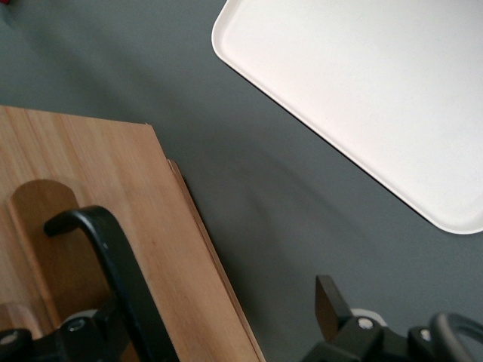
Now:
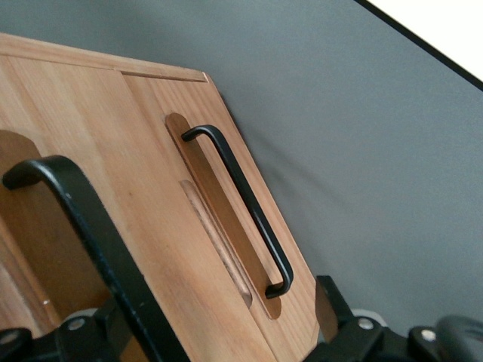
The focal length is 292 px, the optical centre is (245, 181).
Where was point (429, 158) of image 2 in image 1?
[356, 248]
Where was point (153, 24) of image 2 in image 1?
[135, 117]
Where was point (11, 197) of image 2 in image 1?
moved
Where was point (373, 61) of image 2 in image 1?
[306, 162]
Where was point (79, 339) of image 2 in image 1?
on the gripper
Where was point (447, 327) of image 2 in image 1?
on the gripper
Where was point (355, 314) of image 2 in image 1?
on the gripper
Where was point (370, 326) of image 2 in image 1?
on the gripper
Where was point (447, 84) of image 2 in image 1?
[365, 186]
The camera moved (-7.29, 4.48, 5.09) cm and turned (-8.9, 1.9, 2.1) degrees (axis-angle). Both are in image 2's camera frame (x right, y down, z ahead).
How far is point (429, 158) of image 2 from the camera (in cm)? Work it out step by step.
In image 1: (356, 248)
Lens distortion: small
Corrected for the turn = (356, 248) rotated by (8.9, -1.9, -2.1) degrees = (344, 197)
Disparity in x = 344 − 429 = -85 px
Pixels from centre = 344 − 245 = 99 px
Depth = (focal length × move right − pixels from centre × move ahead) ÷ disparity = (292 × (-7.29) − 99 × 5.09) ÷ (-85) = (-2128.68 − 503.91) ÷ (-85) = -2632.59 ÷ (-85) = 31.0 cm
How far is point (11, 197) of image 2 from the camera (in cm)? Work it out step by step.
In image 1: it moved, so can't triangulate
Depth by eye ≈ 12.3 cm
